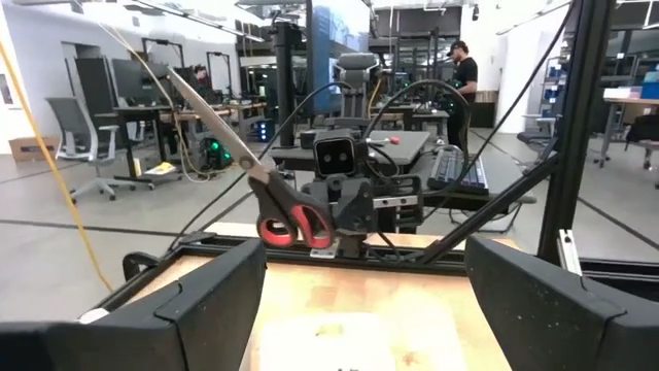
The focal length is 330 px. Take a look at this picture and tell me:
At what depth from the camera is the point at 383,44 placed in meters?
5.45

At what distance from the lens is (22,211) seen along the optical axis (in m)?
3.26

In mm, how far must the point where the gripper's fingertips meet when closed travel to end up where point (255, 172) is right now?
164

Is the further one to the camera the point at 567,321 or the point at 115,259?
the point at 115,259

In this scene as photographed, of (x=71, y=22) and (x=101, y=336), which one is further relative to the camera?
(x=71, y=22)

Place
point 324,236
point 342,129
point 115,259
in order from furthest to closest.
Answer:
point 115,259 > point 342,129 > point 324,236

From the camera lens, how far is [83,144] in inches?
135.45

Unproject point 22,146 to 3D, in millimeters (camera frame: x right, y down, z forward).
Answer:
(-4735, -642, 5039)

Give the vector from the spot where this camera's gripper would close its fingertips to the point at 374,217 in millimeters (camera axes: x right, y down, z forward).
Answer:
(36, 13, 256)

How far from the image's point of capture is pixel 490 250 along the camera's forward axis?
0.303 feet

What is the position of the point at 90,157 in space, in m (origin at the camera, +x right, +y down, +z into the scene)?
(-2.487, -0.326, 3.391)

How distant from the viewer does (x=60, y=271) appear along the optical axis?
223.2cm

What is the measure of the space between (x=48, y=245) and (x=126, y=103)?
1.93 meters

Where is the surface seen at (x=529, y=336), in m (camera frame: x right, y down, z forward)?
(0.046, 0.035, 0.077)

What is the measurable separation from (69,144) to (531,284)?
14.298 feet

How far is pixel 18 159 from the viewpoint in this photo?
501.7 centimetres

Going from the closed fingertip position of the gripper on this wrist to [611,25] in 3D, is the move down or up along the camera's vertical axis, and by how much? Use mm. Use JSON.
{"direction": "up", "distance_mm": 252}

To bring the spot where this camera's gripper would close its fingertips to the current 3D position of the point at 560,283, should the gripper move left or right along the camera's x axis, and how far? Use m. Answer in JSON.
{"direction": "right", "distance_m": 0.039}

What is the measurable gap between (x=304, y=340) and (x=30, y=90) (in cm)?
638.3

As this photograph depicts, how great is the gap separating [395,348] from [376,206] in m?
0.22

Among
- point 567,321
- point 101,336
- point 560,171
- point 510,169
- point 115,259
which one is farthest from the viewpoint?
point 115,259

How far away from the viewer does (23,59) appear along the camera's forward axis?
471.4 centimetres

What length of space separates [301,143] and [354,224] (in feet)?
2.63

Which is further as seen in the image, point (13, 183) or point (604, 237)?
point (13, 183)

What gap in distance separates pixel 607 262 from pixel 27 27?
22.418ft

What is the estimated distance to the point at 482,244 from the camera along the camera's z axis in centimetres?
9.8

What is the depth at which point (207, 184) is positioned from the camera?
412.2 centimetres
